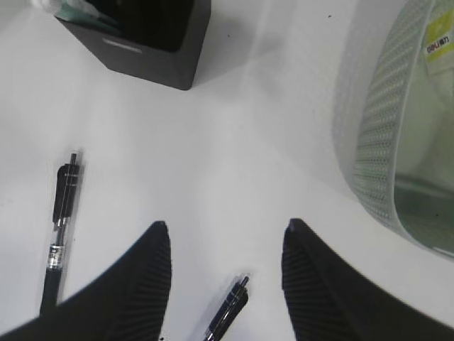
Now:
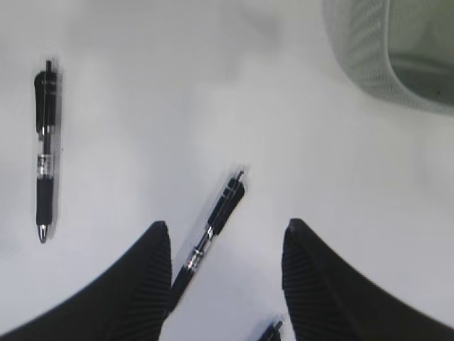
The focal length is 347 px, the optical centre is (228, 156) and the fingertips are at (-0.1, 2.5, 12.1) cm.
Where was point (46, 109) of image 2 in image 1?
[65, 200]
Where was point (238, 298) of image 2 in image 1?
out of view
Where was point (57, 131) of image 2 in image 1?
[72, 221]
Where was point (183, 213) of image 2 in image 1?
[185, 315]
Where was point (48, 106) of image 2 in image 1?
[67, 197]
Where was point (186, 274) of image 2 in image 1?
out of view
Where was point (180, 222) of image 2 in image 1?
[181, 325]
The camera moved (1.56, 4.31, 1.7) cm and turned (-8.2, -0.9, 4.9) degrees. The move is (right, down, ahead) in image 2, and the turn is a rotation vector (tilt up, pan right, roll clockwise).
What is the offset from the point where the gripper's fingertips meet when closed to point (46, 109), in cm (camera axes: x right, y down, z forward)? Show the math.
Same point in image 1: (65, 200)
Lens distortion: small
Without the rotation = (65, 200) rotated by (8.2, 0.9, -4.9) degrees = (75, 163)
Disparity in y = 163 - 109 = 54 px
Pixels from centre = 163 - 156 = 7 px
Depth = (focal length × move down - pixels from centre × move ahead) / disparity = (347 × 4.31 - 7 × 1.7) / 54 = (1495.57 - 11.9) / 54 = 1483.67 / 54 = 27.5 cm
Right of the camera ≈ -14.2 cm
Down from the camera ≈ -3.8 cm
From the fingertips = (right, down, depth) - fingertips = (-14.2, -3.8, 27.5) - (-0.1, 2.5, 12.1) = (-14.1, -6.3, 15.4) cm
Between the fingers? no
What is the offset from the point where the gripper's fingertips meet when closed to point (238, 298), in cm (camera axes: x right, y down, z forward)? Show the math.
Same point in image 1: out of view, so can't triangulate
Estimated depth ≈ 29.5 cm
Right of the camera ≈ 0.9 cm
Down from the camera ≈ 11.9 cm
From the fingertips = (right, down, depth) - fingertips = (0.9, 11.9, 29.5) - (-0.1, 2.5, 12.1) = (1.0, 9.4, 17.4) cm
Between the fingers? no
